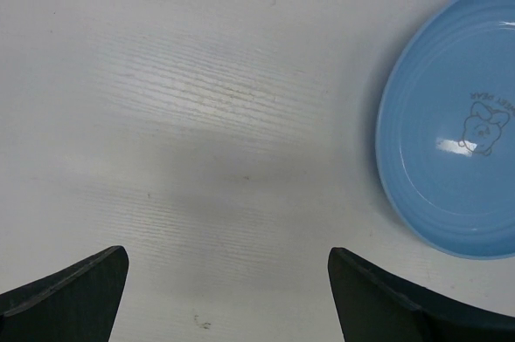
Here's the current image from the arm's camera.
How far past the fingertips, in the pointing direction, is the blue plate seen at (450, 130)? Report lengths in cm. Tell me briefly. Answer: 13.5 centimeters from the fingertips.
Should you shift left or right to be lined up with the blue plate? Tell me briefly. Answer: right
